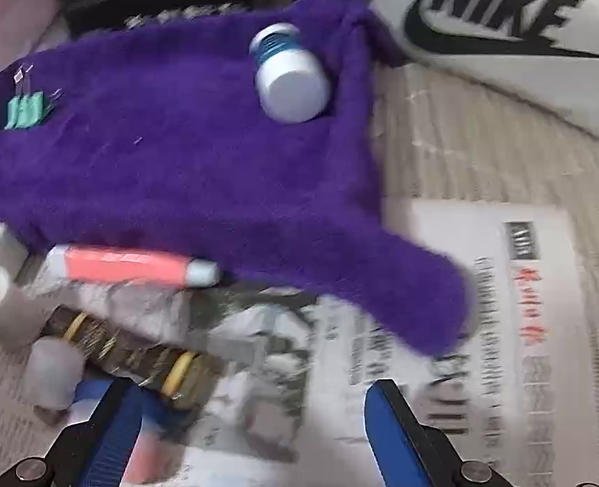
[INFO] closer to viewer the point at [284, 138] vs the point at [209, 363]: the point at [209, 363]
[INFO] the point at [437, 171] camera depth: 21.5 centimeters
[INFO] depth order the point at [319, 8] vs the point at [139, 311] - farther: the point at [319, 8]
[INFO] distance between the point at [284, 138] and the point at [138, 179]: 8.5 centimeters
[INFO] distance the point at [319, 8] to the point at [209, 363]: 25.2 centimeters
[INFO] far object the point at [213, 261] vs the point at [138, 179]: the point at [138, 179]
